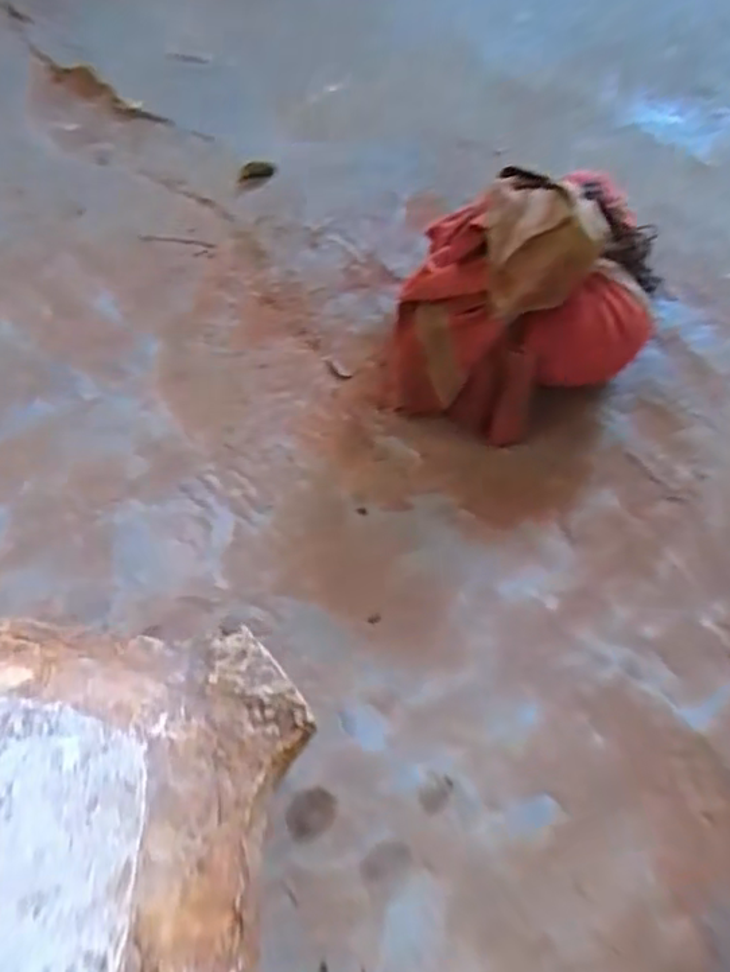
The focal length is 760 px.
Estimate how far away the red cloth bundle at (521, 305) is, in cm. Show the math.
Edges: (510, 165), (510, 445)
Real size ≈ 18.8 cm
Apparent size = 445 - 165 = 280 px
Depth = focal length * real size / apparent size = 760 * 18.8 / 280 = 51.0 cm
